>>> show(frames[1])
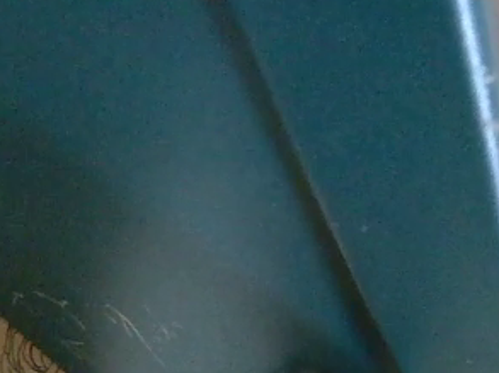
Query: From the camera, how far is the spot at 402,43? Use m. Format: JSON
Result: {"answer_m": 0.044}
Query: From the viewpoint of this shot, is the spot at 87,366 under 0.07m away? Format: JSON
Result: {"answer": false}
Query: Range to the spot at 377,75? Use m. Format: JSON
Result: {"answer_m": 0.047}
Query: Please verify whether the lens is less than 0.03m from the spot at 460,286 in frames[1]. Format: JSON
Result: {"answer": false}
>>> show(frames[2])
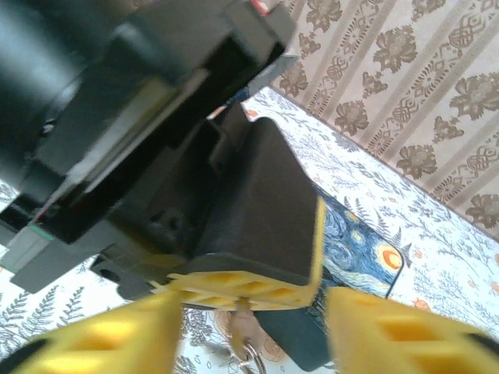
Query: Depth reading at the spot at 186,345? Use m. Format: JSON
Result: {"answer_m": 0.258}
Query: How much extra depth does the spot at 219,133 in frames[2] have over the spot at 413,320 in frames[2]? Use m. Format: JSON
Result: {"answer_m": 0.022}
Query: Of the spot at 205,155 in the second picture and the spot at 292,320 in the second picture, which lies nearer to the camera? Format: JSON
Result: {"answer": "spot at 205,155 in the second picture"}
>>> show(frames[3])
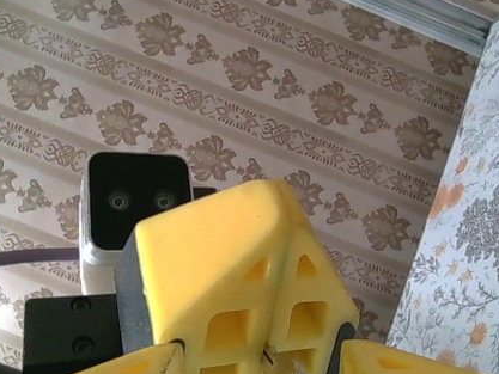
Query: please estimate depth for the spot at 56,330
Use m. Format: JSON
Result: {"answer_m": 0.144}
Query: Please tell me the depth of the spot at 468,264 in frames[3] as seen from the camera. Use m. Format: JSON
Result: {"answer_m": 0.450}
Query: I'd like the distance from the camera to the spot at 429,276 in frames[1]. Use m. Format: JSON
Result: {"answer_m": 0.061}
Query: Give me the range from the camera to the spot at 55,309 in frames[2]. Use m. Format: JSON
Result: {"answer_m": 0.246}
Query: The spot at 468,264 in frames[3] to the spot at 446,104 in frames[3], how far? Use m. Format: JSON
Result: {"answer_m": 0.326}
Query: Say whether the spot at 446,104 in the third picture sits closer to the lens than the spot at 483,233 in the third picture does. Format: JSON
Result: {"answer": false}
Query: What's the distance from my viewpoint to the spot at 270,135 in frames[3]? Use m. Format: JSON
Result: {"answer_m": 0.677}
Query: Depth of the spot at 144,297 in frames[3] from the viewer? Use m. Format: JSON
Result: {"answer_m": 0.106}
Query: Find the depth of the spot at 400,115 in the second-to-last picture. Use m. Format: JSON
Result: {"answer_m": 0.527}
